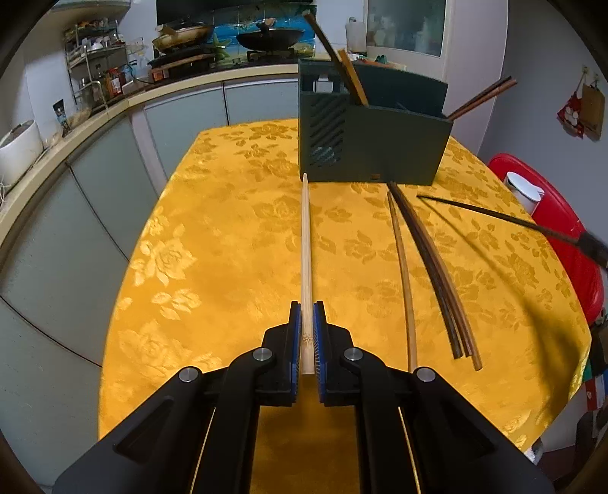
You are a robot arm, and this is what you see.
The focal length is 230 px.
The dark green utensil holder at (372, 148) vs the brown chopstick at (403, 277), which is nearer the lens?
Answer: brown chopstick
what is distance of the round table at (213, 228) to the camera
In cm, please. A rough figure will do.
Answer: 26
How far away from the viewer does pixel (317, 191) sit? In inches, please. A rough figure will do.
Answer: 12
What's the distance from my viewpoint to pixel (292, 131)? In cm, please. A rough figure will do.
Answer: 44
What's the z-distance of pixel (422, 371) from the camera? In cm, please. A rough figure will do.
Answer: 6
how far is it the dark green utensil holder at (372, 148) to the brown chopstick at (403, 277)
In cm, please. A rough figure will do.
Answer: 17
